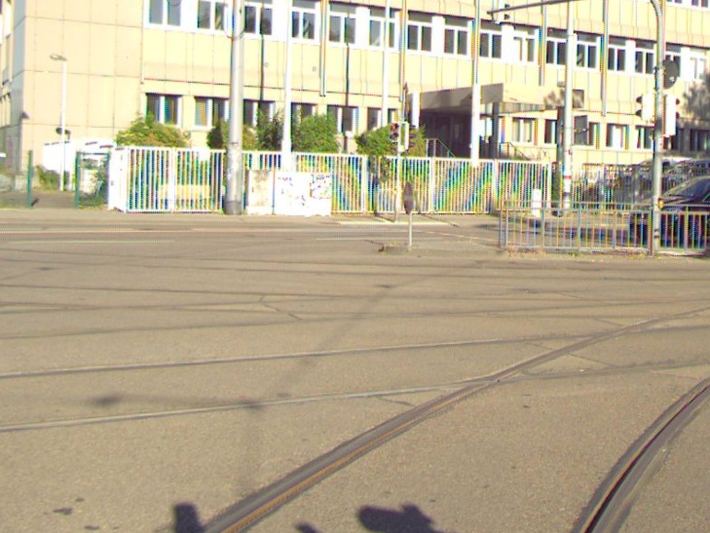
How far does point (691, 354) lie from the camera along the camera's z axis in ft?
26.5

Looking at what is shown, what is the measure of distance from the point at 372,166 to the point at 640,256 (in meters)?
21.8

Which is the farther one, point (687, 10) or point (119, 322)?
point (687, 10)

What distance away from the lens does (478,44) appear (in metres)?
59.4

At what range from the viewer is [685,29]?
2378 inches

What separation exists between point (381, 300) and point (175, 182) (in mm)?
24916

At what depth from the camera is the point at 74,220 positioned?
2162 centimetres

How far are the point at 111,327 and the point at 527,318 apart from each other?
4037 mm

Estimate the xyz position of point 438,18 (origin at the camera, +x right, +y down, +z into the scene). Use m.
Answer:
(4.69, -13.41, 52.70)

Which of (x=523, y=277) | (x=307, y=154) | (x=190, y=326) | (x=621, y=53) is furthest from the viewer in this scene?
(x=621, y=53)

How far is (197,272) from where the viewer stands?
1283cm

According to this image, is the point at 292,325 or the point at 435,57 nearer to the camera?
the point at 292,325

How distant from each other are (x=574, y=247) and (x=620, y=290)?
17.4ft

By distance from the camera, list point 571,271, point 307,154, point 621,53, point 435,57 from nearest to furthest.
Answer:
point 571,271 < point 307,154 < point 435,57 < point 621,53

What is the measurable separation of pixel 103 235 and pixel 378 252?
530cm

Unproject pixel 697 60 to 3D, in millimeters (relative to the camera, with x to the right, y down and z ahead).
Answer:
(23061, -13197, 61994)

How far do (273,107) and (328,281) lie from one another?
3384cm

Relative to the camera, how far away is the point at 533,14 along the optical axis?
55.1 meters

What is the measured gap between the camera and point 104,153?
30320 mm

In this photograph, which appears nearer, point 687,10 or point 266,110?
point 266,110

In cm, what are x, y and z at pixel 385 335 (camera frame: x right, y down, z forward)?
(28, 58, 860)

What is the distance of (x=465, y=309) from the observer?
10246 mm

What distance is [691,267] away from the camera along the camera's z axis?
1538 centimetres
